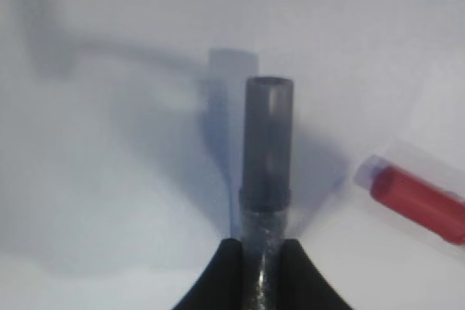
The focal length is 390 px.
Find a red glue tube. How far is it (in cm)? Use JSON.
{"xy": [463, 224], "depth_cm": 11.9}
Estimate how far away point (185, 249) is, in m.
0.129
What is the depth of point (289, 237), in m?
0.129
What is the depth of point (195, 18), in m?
0.100
